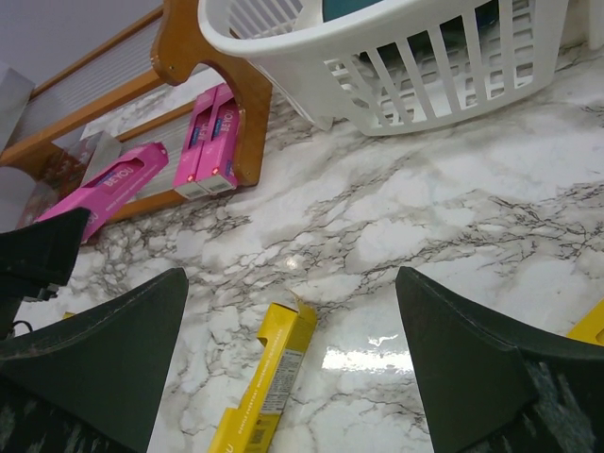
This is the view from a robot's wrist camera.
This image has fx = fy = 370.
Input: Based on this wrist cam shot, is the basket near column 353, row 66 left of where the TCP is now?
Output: no
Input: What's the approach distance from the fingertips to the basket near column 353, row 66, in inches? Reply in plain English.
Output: Along the gripper's pointing direction, the basket near column 353, row 66 lies ahead of the fingertips by 7.9 in.
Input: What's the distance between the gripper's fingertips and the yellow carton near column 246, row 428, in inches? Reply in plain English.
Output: The distance from the fingertips to the yellow carton near column 246, row 428 is 8.1 in.
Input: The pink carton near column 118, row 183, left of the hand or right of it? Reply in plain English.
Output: Aligning the TCP with the pink carton near column 118, row 183 requires a shift to the left.
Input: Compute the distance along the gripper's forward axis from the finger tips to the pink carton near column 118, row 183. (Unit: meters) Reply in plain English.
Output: The gripper's remaining advance to be level with the pink carton near column 118, row 183 is 0.235 m.
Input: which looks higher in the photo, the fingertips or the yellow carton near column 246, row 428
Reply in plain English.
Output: The fingertips are higher in the photo.
